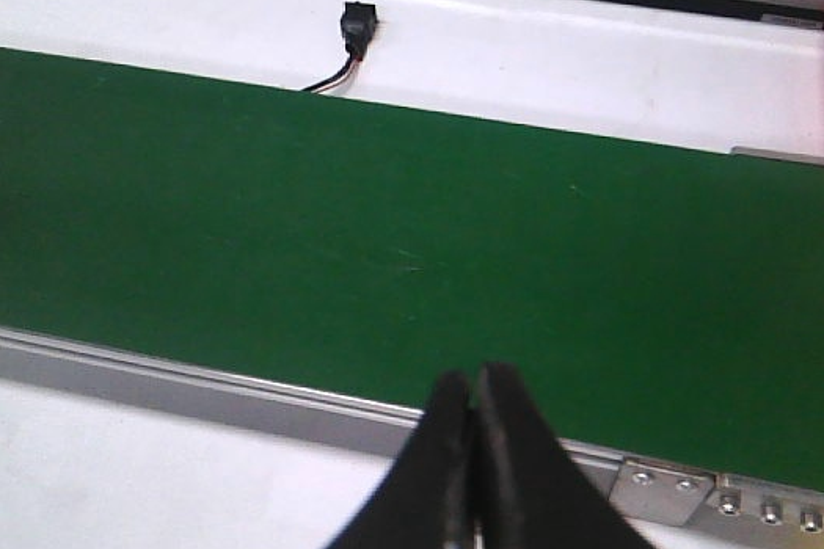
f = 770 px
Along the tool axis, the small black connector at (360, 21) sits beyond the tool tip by 40.9 cm.
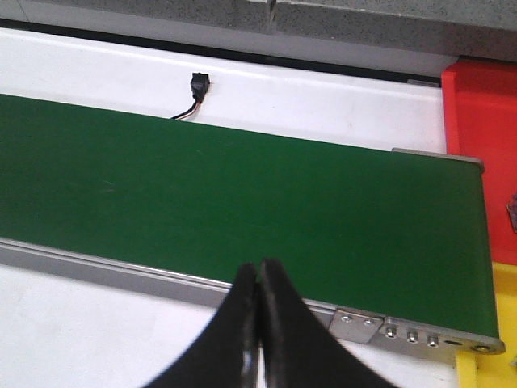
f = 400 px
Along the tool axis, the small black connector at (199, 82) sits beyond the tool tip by 40.9 cm.
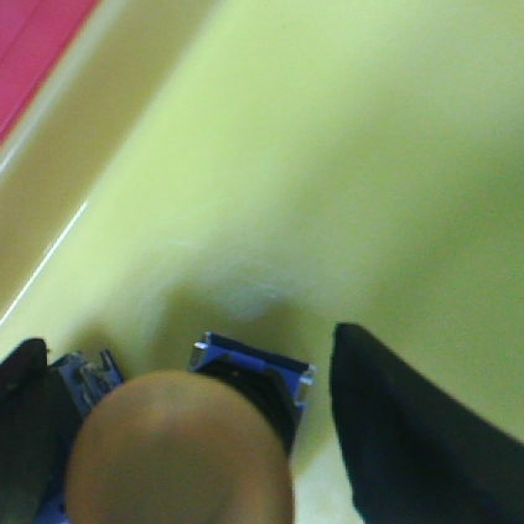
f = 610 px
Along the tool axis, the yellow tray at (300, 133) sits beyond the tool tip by 7.2 cm.
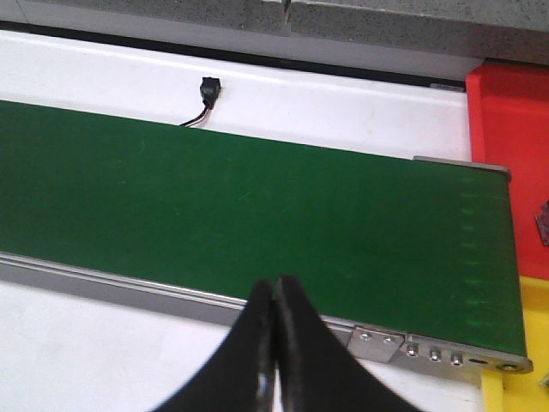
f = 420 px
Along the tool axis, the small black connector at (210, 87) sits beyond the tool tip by 41.0 cm.
